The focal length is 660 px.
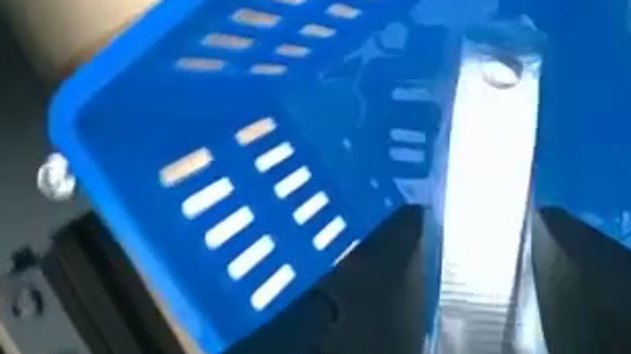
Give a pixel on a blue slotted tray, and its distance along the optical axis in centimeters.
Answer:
(277, 60), 13.6 centimeters

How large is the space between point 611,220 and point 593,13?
0.047 meters

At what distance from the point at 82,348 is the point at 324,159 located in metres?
0.075

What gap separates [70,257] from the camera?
17.4 cm

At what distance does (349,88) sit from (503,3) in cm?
4.1

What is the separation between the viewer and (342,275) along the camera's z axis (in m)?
0.081

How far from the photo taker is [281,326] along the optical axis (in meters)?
0.070

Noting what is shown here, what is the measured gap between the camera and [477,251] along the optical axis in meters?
0.097

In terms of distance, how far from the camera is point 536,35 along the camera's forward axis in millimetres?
136

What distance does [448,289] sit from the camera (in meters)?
0.097

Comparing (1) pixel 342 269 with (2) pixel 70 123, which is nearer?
(1) pixel 342 269

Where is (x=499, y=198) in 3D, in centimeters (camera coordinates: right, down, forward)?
(2.8, 0.3, 9.7)

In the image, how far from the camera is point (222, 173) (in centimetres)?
13.8

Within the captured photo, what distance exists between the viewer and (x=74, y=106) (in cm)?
11.2

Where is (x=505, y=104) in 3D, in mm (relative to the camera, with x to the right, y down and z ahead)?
(29, -11, 98)

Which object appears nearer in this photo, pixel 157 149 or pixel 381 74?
pixel 157 149

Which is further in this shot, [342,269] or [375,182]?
[375,182]

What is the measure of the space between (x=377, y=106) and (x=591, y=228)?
7.2 centimetres
